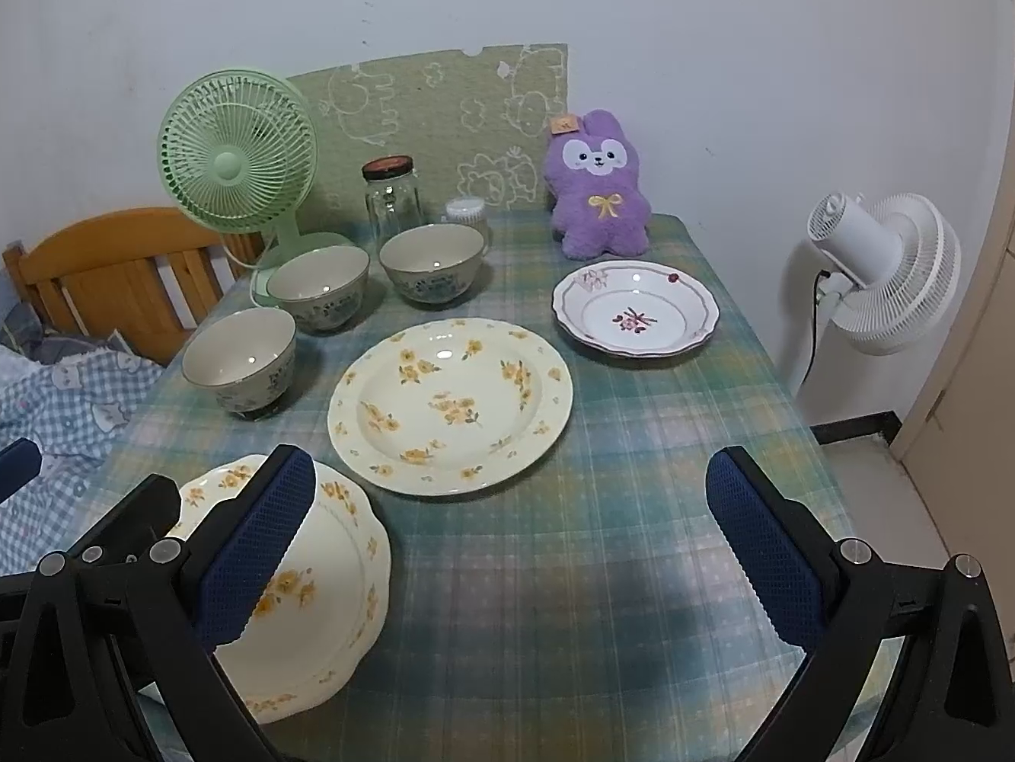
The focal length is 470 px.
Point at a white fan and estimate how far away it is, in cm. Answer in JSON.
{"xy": [896, 251], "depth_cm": 54.7}
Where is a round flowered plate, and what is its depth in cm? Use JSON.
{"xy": [448, 406], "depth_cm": 40.9}
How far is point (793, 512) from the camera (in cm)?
7.6
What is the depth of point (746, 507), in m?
0.086
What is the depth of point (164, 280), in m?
0.811
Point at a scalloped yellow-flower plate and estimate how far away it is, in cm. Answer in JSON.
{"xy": [321, 613], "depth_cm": 24.5}
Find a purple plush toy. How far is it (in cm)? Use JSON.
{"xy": [592, 169], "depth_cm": 60.3}
